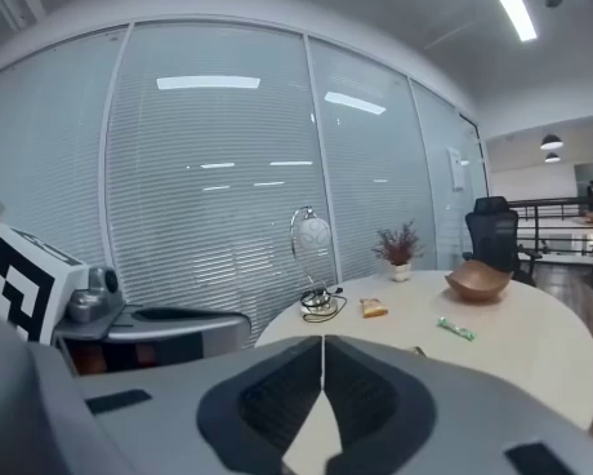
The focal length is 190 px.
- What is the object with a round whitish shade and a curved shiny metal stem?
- It is a table lamp.
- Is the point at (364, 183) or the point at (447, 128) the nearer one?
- The point at (364, 183).
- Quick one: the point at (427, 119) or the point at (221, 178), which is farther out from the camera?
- The point at (427, 119).
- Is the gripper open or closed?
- It looks closed, with the fingertips together.
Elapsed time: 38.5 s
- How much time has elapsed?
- 38.5 s
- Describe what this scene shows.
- A gripper with dark fingers points toward a pale round-edged table in an office-like room. Several items sit on the table, including a lamp, a small potted plant, a brown bowl and a couple of small wrapped items. Behind it are glass panels with blinds, and a black office chair stands to the right.
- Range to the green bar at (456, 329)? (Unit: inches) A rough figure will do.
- 15 inches.
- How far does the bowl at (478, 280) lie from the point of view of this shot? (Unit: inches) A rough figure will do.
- 21 inches.
